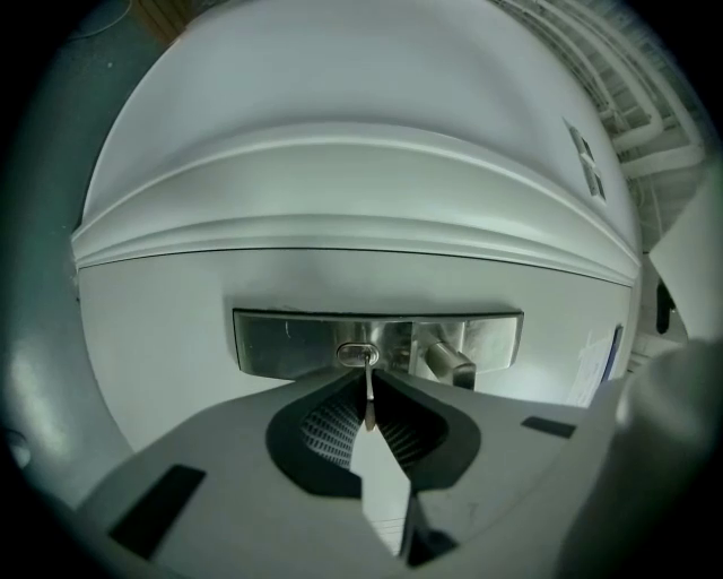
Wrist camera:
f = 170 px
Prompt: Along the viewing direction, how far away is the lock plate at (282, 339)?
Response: The depth of the lock plate at (282, 339) is 14.1 centimetres.

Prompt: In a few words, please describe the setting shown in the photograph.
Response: An indoor area with exposed white pipes

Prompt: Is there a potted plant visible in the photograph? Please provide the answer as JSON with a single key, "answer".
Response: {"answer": "no"}

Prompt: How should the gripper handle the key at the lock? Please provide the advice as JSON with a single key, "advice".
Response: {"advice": "Hold the key firmly by its head, keep it aligned with the keyhole, and turn it gently without bending it."}

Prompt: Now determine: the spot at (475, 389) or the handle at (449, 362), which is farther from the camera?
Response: As for the spot at (475, 389) and the handle at (449, 362), the farther away is the spot at (475, 389).

